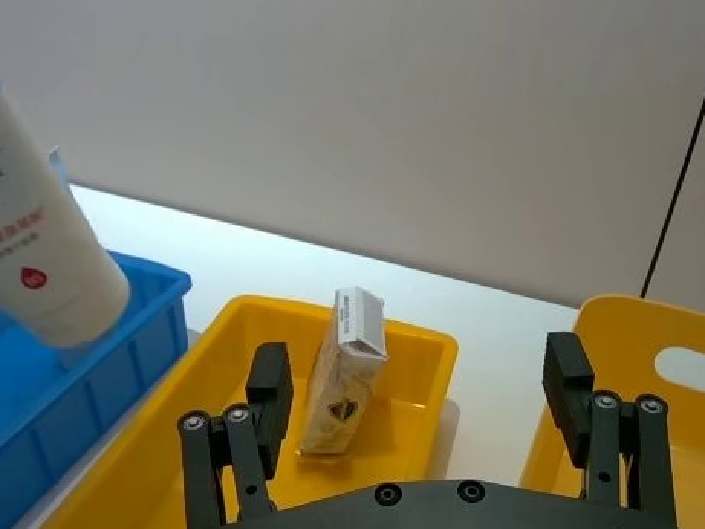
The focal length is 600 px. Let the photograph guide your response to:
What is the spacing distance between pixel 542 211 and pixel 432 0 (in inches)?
8.30

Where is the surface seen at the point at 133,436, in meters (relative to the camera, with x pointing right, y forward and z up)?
(-0.127, 0.357, -0.100)

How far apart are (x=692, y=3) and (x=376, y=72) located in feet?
0.84

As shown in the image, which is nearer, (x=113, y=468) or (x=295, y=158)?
(x=113, y=468)

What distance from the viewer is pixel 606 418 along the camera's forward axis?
14.5 centimetres

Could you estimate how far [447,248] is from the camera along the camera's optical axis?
61.3cm

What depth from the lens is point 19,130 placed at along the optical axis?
21.7 cm

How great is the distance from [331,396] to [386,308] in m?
0.20

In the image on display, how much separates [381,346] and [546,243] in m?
0.27

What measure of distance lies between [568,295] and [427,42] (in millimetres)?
281

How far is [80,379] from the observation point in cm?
40.0

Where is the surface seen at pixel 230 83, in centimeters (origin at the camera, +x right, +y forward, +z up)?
(-12.0, 60.3, 17.9)

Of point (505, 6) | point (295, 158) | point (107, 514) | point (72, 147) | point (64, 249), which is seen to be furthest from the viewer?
point (72, 147)

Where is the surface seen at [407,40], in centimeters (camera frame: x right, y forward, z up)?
(4.8, 51.3, 19.2)

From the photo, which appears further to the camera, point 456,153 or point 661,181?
point 456,153

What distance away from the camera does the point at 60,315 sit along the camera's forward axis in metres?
0.26

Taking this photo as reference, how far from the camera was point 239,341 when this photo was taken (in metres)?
0.47

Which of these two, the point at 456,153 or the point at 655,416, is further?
the point at 456,153

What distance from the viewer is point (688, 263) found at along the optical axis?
1.720ft

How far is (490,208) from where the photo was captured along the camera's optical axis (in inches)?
22.46

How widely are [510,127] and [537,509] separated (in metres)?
0.45

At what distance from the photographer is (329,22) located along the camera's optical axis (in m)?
0.53

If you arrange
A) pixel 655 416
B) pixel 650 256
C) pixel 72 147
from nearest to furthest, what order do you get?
pixel 655 416 < pixel 650 256 < pixel 72 147
